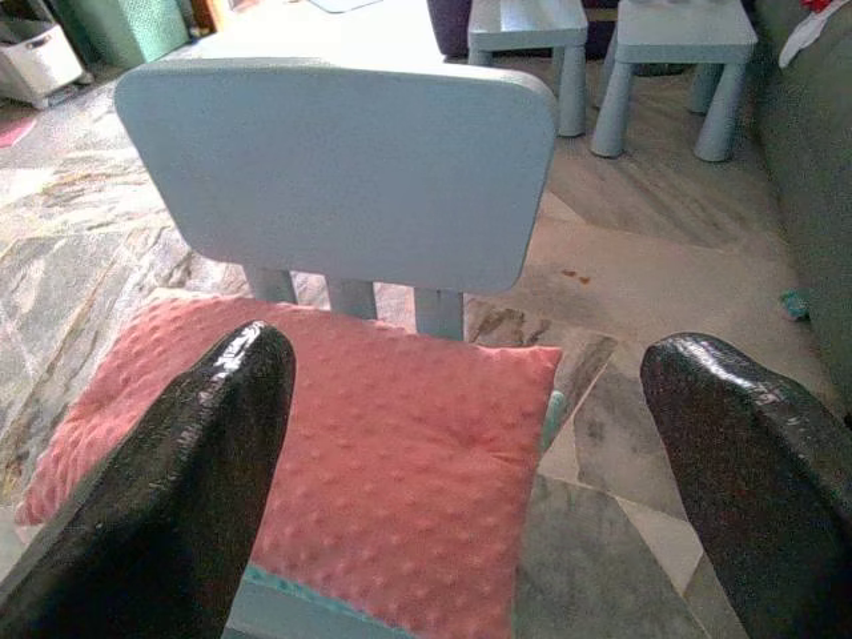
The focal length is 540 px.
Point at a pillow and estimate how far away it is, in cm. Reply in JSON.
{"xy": [386, 453], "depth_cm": 38.6}
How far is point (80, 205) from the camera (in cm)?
149.3
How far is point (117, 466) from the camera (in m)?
0.06
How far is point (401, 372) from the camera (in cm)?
43.7
